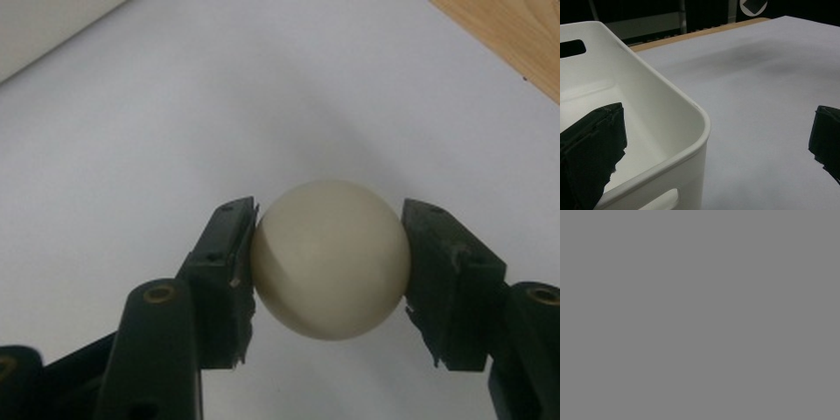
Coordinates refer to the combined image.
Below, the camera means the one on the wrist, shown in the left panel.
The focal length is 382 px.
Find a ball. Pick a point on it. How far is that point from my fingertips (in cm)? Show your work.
Where the fingertips would meet: at (320, 231), depth ≈ 11.2 cm
Ball: at (331, 258), depth ≈ 7.5 cm
Forward = object depth - fingertip depth = 7.5 - 11.2 = -3.7 cm
Right of the fingertips ≈ -0.1 cm
Down from the fingertips ≈ 0.3 cm
Total distance = √(forward² + right² + down²) = √((-3.7)² + (-0.1)² + 0.3²) = 3.7 cm
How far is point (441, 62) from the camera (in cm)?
25.1
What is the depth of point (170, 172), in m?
0.221
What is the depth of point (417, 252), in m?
0.087
